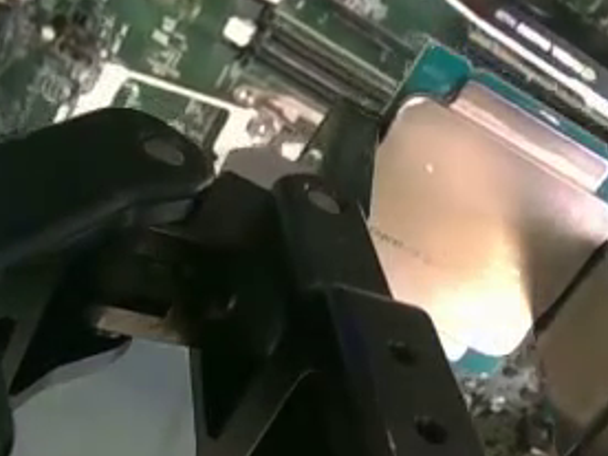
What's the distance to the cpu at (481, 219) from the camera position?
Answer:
The cpu at (481, 219) is at a depth of 14.1 centimeters.
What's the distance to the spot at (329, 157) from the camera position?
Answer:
The spot at (329, 157) is at a depth of 13.3 centimeters.
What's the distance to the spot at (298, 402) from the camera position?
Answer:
The spot at (298, 402) is at a depth of 8.9 centimeters.
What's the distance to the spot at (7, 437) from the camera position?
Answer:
The spot at (7, 437) is at a depth of 6.8 centimeters.
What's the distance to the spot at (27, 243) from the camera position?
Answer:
The spot at (27, 243) is at a depth of 8.7 centimeters.
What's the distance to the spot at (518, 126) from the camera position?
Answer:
The spot at (518, 126) is at a depth of 13.4 centimeters.
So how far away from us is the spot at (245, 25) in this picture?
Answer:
The z-distance from the camera to the spot at (245, 25) is 32.3 centimeters.
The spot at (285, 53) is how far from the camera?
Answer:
Measured from the camera, the spot at (285, 53) is 34.0 centimeters away.
